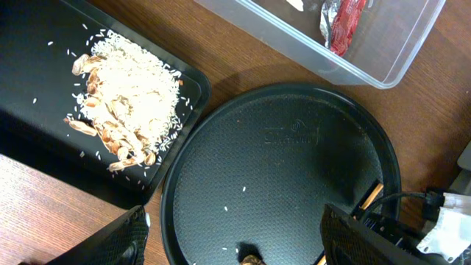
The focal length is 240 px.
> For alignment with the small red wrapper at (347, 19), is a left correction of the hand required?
no
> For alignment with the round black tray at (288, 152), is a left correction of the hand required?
no
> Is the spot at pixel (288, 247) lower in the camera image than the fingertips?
Yes.
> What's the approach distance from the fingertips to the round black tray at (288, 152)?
Close to 23.0 cm.
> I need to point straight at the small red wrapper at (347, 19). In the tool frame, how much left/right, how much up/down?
Move the gripper 14.9 cm to the right and 6.9 cm up.
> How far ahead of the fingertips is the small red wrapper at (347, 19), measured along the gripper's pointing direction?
Approx. 27.9 cm.
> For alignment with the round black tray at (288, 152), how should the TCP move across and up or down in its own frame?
Aligning the claw with the round black tray at (288, 152) in the gripper's frame takes 7.7 cm to the right and 10.6 cm down.
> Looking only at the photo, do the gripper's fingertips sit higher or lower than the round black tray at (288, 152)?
The gripper's fingertips are lower in the photo.
